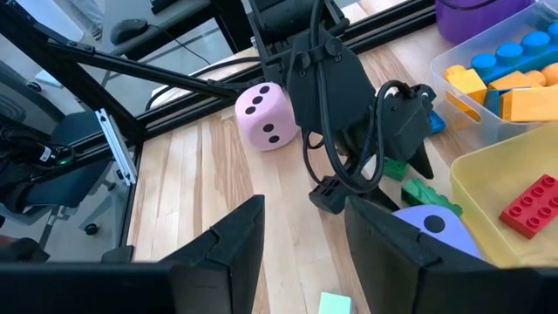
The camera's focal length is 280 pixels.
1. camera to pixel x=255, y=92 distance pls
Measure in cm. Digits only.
44.1
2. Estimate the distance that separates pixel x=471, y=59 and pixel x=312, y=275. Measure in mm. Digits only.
345
